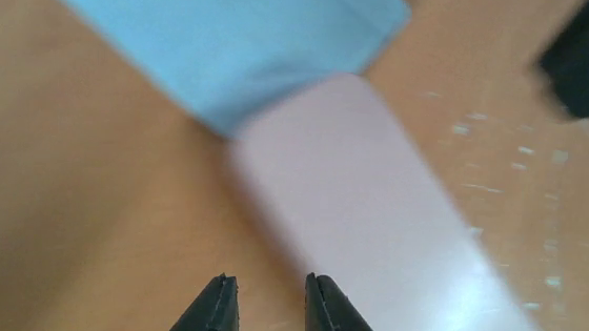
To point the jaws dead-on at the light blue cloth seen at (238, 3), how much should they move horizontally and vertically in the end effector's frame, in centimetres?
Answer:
Move 1.7 centimetres left and 5.2 centimetres up.
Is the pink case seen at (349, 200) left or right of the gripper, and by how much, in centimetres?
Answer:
Around 3.1 centimetres right.
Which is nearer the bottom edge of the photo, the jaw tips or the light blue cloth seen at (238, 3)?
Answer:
The jaw tips are closer to the bottom edge than the light blue cloth seen at (238, 3).
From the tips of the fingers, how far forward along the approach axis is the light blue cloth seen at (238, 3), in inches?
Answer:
Roughly 5.9 inches ahead of the tips.
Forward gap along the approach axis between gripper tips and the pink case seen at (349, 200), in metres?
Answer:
Approximately 0.067 metres.
